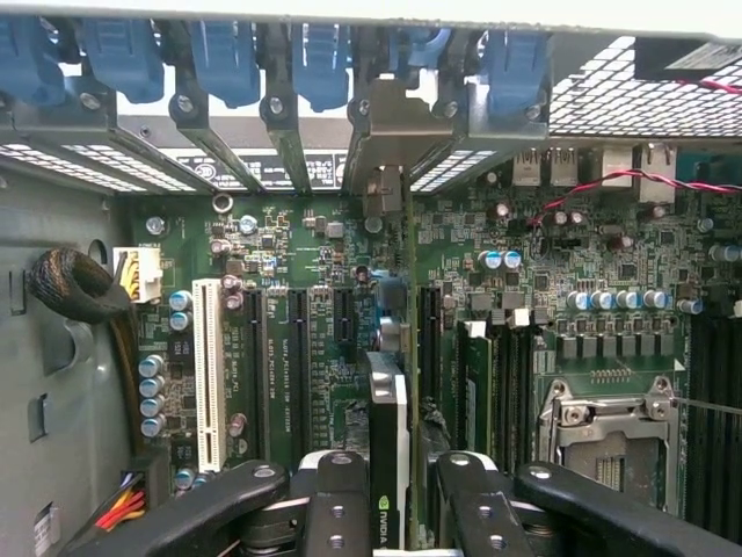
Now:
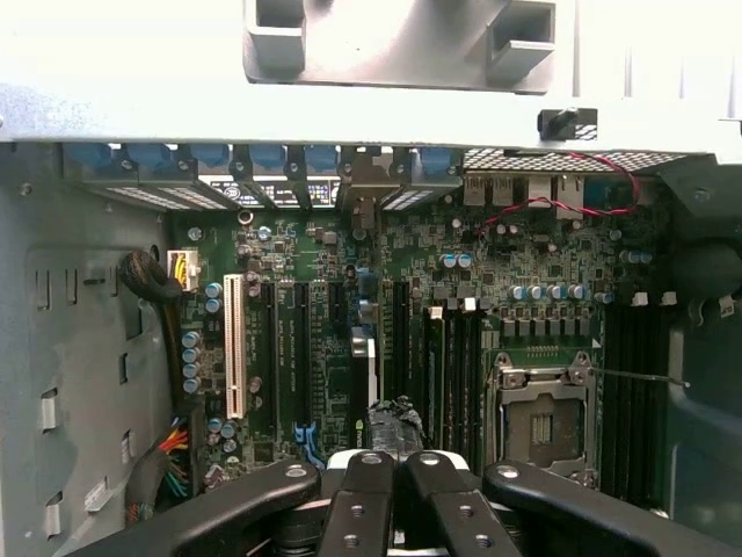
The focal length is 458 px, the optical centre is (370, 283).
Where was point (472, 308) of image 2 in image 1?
[525, 322]
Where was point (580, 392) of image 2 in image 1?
[660, 430]
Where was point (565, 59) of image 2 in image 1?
out of view
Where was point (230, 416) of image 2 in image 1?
[202, 467]
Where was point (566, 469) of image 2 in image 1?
hidden
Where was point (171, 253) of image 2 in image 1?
[118, 251]
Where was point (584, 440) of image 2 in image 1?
[666, 491]
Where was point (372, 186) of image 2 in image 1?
[406, 134]
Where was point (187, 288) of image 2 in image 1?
[141, 298]
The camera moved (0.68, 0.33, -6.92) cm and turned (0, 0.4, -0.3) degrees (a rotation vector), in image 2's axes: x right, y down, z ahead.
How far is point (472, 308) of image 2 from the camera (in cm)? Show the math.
Same point in image 1: (525, 322)
Lens distortion: small
Corrected for the turn = (525, 322) rotated by (0, -0.4, 0.3) degrees = (521, 323)
Disparity in x = 521 - 472 = 49 px
Pixels from centre = 521 - 370 = 151 px
Depth = (focal length * move right - pixels from centre * move ahead) / disparity = (458 * 0.68 - 151 * (-6.92)) / 49 = (311.44 - (-1044.92)) / 49 = 1356.36 / 49 = 27.7 cm
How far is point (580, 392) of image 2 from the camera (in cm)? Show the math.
Same point in image 1: (660, 430)
Lens distortion: small
Corrected for the turn = (660, 430) rotated by (0, -0.4, 0.3) degrees = (655, 431)
Disparity in x = 655 - 580 = 75 px
Pixels from centre = 655 - 370 = 285 px
Depth = (focal length * move right - pixels from centre * move ahead) / disparity = (458 * 0.68 - 285 * (-6.92)) / 75 = (311.44 - (-1972.2)) / 75 = 2283.64 / 75 = 30.4 cm
